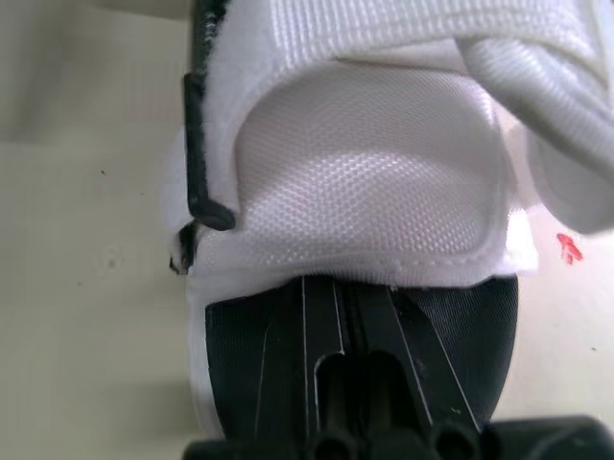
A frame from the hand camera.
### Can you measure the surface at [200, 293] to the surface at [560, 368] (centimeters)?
12.8 cm

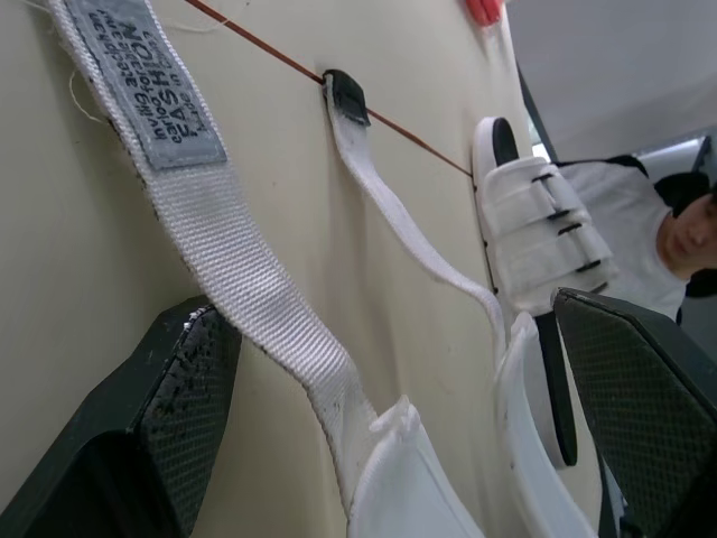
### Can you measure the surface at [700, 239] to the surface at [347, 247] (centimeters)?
102.6 cm

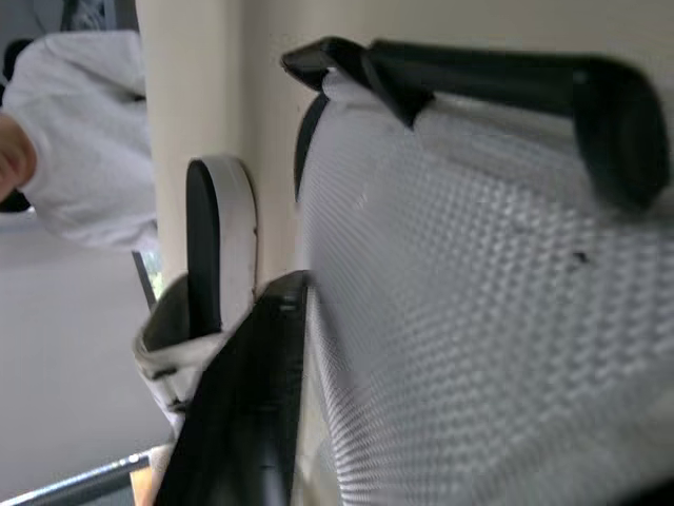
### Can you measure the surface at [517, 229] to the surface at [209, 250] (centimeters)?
20.9 cm

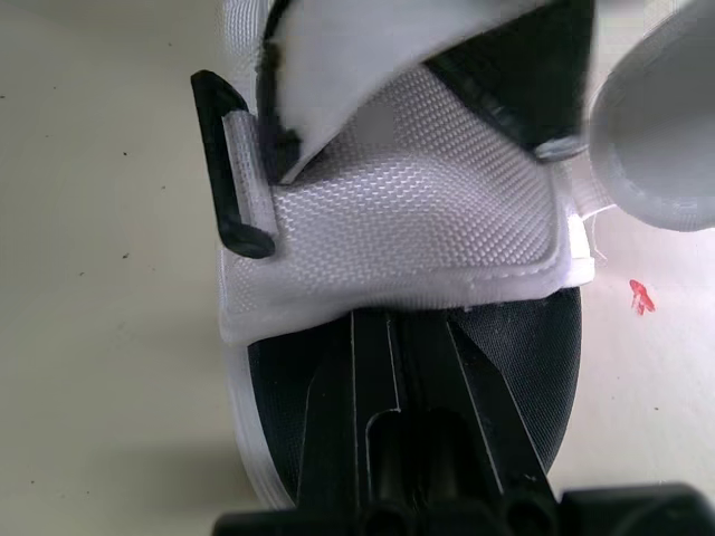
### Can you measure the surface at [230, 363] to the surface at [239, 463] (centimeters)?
2.3 cm

